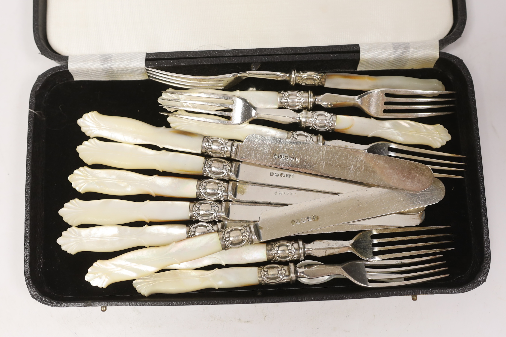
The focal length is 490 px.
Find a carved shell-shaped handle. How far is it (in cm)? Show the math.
Pixel: (151, 259)
Opposite edges: (84, 278), (220, 241)
Size in the image = √((220 − 84)² + (278 − 241)²) = 141 px
Actual size ≈ 7.8 cm
Depth = focal length × actual size ÷ size in the image = 490 × 7.8 ÷ 141 = 27.1 cm
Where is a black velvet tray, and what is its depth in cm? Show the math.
Pixel: (141, 105)
Opposite edges: (28, 180), (481, 183)
Size in the image = √((481 − 28)² + (183 − 180)²) = 453 px
Actual size ≈ 27.1 cm
Depth = focal length × actual size ÷ size in the image = 490 × 27.1 ÷ 453 = 29.3 cm
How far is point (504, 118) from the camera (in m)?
0.314
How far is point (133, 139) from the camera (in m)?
0.288
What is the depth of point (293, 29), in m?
0.300
